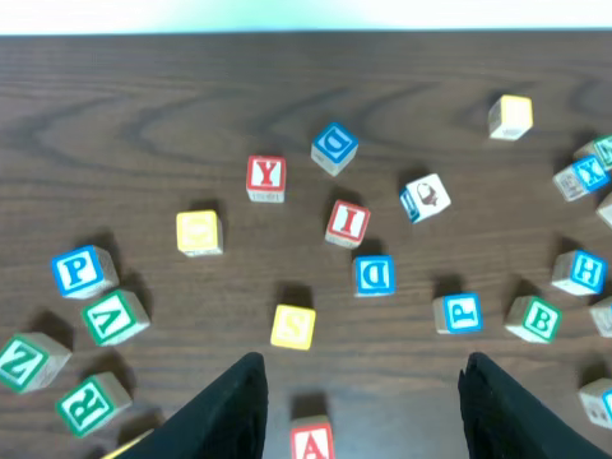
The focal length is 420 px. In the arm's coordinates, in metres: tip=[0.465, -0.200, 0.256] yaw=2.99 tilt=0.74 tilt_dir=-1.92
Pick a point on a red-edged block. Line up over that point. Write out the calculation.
Red-edged block: pixel (265, 166)
Going straight down, the gripper lands at: (306, 351)
Error right in the picture ≈ -0.039 m
Error up in the picture ≈ 0.147 m
Picture right, in the arm's axes = (cos(yaw), sin(yaw)) = (cos(2.99), sin(2.99)) = (-0.989, 0.151)
Picture up, in the arm's axes = (-sin(yaw), cos(yaw)) = (-0.151, -0.989)
Move = error right × picture right + error up × picture up = -0.039 × (-0.989, 0.151) + 0.147 × (-0.151, -0.989) = (0.016, -0.151) m
Target = tip + move = (0.465, -0.200) + (0.016, -0.151) = (0.481, -0.351) m
Length of the move = √(0.016² + (-0.151)²) = 0.152 m
Lined up to begin with (within 0.02 m)? 0.152 ≥ 0.02, so no
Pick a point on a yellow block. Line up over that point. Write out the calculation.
Yellow block: pixel (295, 320)
Going straight down, the gripper lands at: (306, 351)
Error right in the picture ≈ -0.010 m
Error up in the picture ≈ 0.023 m
Picture right, in the arm's axes = (cos(yaw), sin(yaw)) = (cos(2.99), sin(2.99)) = (-0.989, 0.151)
Picture up, in the arm's axes = (-sin(yaw), cos(yaw)) = (-0.151, -0.989)
Move = error right × picture right + error up × picture up = -0.010 × (-0.989, 0.151) + 0.023 × (-0.151, -0.989) = (0.006, -0.024) m
Target = tip + move = (0.465, -0.200) + (0.006, -0.024) = (0.471, -0.224) m
Length of the move = √(0.006² + (-0.024)²) = 0.025 m
Lined up to begin with (within 0.02 m)? 0.025 ≥ 0.02, so no
